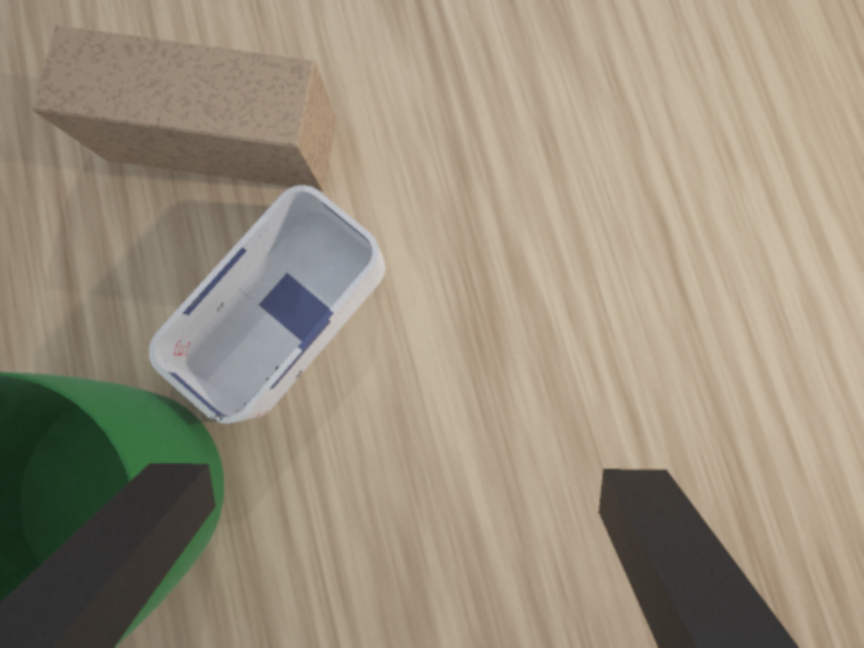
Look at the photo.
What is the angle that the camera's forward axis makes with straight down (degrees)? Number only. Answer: 7
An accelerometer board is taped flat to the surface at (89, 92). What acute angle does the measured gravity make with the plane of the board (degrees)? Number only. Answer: 90
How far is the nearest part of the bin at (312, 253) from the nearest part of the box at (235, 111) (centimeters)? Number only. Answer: 0.8
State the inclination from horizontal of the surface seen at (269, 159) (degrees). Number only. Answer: 90
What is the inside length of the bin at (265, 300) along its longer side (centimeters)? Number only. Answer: 8.8
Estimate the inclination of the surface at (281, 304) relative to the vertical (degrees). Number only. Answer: 90
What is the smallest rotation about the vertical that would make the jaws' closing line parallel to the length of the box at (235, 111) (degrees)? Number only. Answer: 8
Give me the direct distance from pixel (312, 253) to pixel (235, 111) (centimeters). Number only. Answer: 6.2
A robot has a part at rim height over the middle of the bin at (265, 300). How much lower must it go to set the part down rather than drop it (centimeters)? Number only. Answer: 2.3
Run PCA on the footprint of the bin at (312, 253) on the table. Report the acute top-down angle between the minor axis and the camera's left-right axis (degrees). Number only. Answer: 41
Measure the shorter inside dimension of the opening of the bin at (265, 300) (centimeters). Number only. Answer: 4.3
